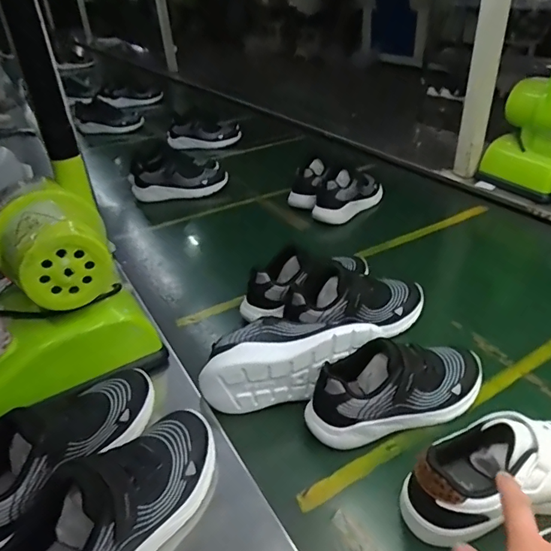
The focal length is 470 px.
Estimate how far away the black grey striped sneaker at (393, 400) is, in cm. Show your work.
Edges: (304, 413), (481, 361)
Real size parallel to the image plane ≈ 21.6 cm
Size in the image = √((481 − 304)² + (413 − 361)²) = 184 px
Depth = focal length × real size ÷ size in the image = 470 × 21.6 ÷ 184 = 55.2 cm
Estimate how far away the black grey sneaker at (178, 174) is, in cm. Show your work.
Edges: (129, 182), (228, 173)
Real size parallel to the image plane ≈ 25.3 cm
Size in the image = √((228 − 129)² + (182 − 173)²) = 99 px
Depth = focal length × real size ÷ size in the image = 470 × 25.3 ÷ 99 = 120.1 cm
